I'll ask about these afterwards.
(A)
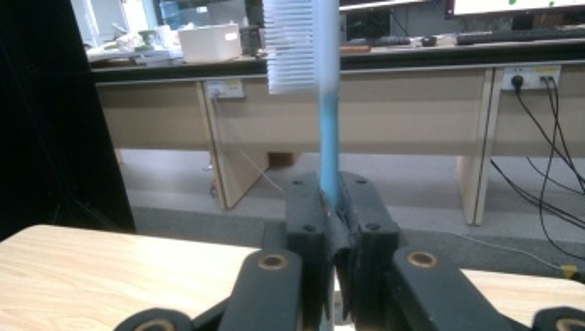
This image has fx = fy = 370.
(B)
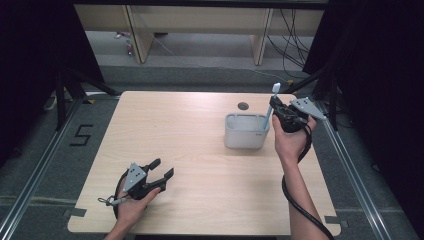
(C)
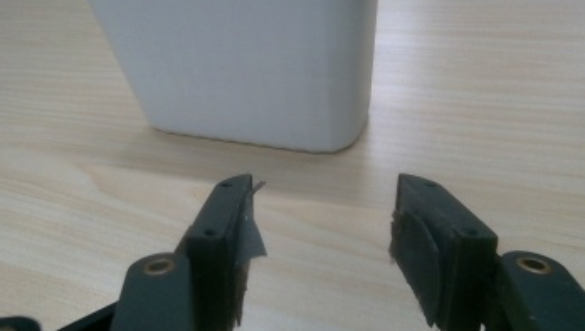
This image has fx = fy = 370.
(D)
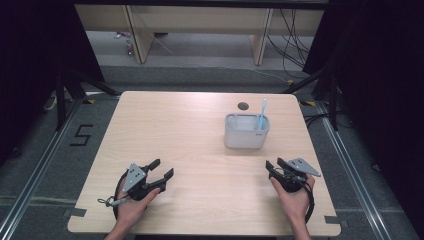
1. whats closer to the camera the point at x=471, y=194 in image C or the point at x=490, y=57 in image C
The point at x=471, y=194 in image C is closer.
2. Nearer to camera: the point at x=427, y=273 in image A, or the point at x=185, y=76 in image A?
That would be the point at x=427, y=273 in image A.
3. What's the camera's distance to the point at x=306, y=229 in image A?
Estimated at 7.9 centimeters.
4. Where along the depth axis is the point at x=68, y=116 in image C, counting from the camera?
27.1 centimeters, roughly.
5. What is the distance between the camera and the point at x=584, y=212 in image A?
Roughly 150.2 centimeters from the viewpoint.
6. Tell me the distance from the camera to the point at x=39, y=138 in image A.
Its depth is about 129.2 centimeters.
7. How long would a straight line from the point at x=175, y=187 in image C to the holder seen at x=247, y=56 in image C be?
About 8.1 centimeters.
